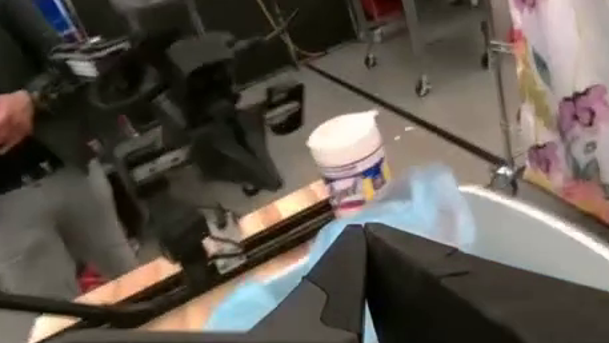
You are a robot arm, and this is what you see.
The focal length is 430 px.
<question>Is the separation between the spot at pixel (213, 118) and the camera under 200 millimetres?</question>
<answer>no</answer>
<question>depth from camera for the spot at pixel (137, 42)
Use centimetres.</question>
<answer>The camera is 38.4 centimetres from the spot at pixel (137, 42).</answer>
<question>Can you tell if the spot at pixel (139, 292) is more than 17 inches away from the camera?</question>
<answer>yes</answer>
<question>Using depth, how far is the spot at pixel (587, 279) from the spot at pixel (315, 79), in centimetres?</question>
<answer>440.7 centimetres</answer>
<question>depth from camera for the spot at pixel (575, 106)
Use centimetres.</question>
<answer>The spot at pixel (575, 106) sits about 131.1 centimetres away.</answer>
